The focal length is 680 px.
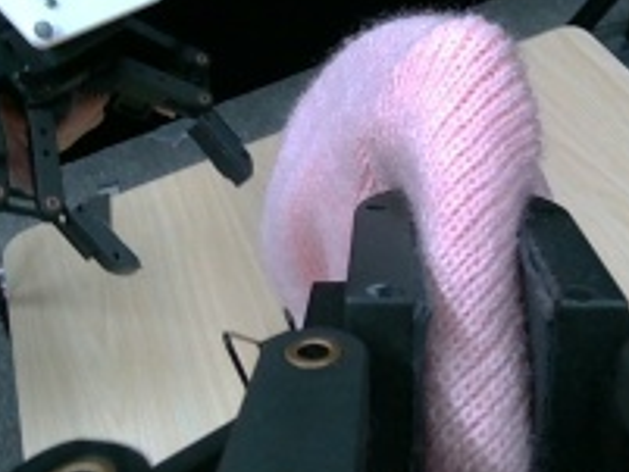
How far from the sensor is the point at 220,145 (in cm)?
35.6

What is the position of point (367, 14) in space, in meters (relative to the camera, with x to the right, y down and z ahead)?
(0.109, -0.446, 1.336)

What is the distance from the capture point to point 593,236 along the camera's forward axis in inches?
20.55

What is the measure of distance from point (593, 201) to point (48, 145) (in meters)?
0.41

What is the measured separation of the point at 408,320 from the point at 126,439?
468 mm

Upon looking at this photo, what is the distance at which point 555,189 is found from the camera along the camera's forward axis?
21.84 inches

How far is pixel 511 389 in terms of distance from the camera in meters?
0.08

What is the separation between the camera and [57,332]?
1.847ft

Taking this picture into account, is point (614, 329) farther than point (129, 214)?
No

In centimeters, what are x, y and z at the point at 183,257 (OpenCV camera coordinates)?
(-10.7, 1.7, 58.4)

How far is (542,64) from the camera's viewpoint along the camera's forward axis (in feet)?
2.14

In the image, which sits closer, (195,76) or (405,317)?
(405,317)

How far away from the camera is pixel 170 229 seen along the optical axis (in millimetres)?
603

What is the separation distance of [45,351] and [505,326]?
53.0 centimetres

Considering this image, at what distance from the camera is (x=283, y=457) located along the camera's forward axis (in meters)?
0.06

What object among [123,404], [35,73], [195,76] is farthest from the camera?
[123,404]

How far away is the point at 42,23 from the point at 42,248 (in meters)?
0.38

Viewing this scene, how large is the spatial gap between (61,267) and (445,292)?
56.4 cm

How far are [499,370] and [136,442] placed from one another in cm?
46.0

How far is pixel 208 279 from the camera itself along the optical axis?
0.56 meters

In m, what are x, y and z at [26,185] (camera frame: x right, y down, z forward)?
(-0.128, -0.023, 0.318)

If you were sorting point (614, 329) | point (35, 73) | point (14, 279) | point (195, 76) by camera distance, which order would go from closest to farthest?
point (614, 329), point (35, 73), point (195, 76), point (14, 279)
